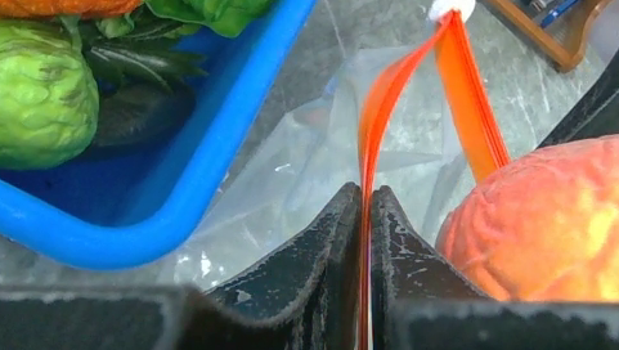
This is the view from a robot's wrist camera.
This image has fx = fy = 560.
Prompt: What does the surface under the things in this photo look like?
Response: A grey, mottled surface

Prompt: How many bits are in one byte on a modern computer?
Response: Eight

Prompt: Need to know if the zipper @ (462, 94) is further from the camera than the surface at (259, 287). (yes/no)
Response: yes

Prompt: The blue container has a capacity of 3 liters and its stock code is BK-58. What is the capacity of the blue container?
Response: The blue container has a capacity of 3 liters.

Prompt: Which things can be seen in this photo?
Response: Blue bin, vegetable-like items, clear plastic bag with orange strip, bumpy orange-pink ball, gripper fingers

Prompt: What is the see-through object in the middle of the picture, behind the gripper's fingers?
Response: A clear plastic bag

